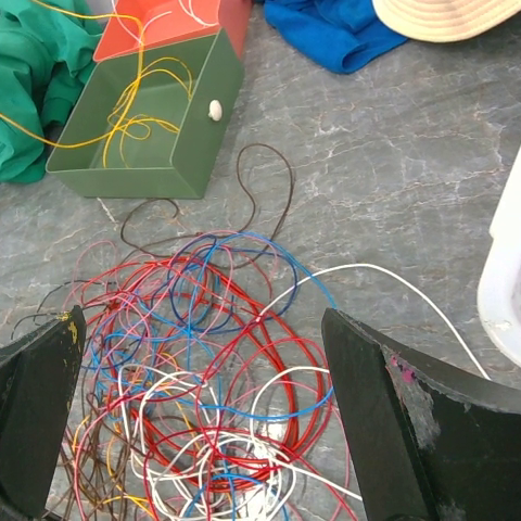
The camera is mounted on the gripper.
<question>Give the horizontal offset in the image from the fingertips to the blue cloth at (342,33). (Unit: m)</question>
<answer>right: 0.148 metres</answer>
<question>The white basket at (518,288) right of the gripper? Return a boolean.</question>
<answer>true</answer>
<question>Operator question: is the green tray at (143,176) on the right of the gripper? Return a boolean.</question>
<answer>false</answer>
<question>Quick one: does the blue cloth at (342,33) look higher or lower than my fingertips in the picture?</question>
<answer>higher</answer>
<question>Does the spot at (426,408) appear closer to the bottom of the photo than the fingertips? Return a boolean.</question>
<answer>true</answer>
